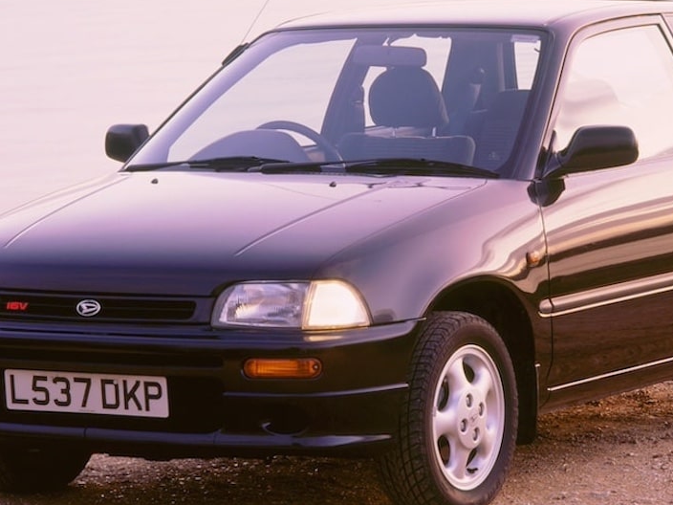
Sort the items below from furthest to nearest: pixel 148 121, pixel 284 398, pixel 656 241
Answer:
1. pixel 148 121
2. pixel 656 241
3. pixel 284 398

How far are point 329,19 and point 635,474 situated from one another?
2.50 metres

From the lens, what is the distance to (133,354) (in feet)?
40.9

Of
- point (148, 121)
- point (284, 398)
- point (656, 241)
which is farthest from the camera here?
point (148, 121)

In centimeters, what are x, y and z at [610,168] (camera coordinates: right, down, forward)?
(101, -31, 1482)

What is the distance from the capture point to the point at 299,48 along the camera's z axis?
53.0 feet

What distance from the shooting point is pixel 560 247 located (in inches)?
555

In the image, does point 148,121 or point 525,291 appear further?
point 148,121

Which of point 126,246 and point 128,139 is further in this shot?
point 128,139

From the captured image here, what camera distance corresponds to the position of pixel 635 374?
49.9ft

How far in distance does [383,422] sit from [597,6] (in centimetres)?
382

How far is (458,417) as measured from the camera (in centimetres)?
1323

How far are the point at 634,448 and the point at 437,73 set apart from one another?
1979 mm

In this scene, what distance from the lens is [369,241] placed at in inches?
500

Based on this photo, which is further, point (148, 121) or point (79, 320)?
point (148, 121)

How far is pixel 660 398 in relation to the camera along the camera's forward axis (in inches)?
740

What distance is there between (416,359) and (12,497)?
7.89ft

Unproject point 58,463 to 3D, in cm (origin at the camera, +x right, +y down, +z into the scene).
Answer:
(-101, 77, 1472)

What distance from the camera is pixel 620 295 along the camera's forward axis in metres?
14.8

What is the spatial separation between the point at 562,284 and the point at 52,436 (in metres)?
2.19

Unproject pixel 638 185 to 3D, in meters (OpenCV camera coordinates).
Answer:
(1.13, -0.25, 15.03)

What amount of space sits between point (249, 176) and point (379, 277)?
1998 millimetres

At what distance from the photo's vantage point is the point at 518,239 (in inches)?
539
